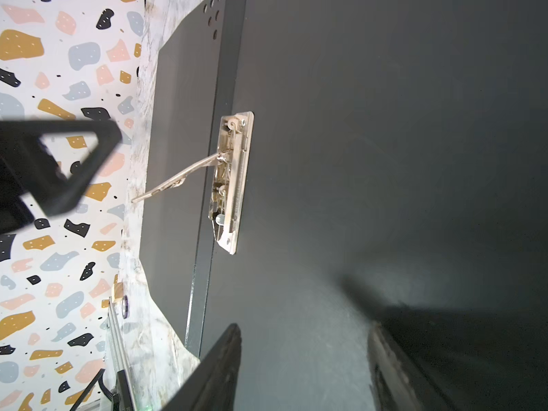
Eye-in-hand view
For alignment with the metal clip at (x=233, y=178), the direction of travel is left.
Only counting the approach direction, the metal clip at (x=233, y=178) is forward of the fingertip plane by 0.104 m.
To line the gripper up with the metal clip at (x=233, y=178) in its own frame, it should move 0.052 m left and 0.024 m up.
